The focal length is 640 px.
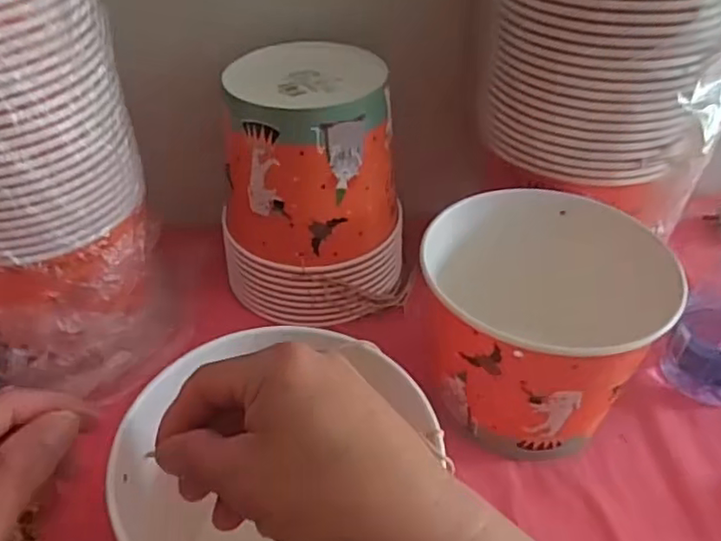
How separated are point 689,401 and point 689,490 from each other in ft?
0.272

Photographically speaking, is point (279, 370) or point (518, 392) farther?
point (518, 392)

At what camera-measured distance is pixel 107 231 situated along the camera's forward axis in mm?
441

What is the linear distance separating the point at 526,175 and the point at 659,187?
0.320ft

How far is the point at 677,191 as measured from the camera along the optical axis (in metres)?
0.487

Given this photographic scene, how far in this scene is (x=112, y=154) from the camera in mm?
430

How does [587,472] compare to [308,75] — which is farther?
[308,75]

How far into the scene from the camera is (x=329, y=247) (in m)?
0.511

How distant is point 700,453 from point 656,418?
0.120 feet

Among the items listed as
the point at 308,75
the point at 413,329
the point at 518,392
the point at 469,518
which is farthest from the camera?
the point at 413,329

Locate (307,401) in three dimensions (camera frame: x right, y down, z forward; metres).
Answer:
(-0.021, 0.053, 0.254)

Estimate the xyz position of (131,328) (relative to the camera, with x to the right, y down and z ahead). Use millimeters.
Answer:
(-183, 46, 498)

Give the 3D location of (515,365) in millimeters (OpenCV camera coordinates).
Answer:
(94, 58, 395)

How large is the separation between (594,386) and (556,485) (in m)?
0.091

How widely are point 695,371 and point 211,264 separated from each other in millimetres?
415

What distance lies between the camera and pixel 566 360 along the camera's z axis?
0.384 metres

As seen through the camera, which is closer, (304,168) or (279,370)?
(279,370)

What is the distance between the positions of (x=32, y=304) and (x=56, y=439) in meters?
0.199

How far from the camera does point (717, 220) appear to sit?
0.661 meters

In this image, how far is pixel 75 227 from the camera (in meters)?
0.421

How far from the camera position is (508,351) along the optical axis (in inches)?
15.37

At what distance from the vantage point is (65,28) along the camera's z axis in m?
0.359

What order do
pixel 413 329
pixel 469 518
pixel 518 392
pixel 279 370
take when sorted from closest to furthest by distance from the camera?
pixel 469 518, pixel 279 370, pixel 518 392, pixel 413 329
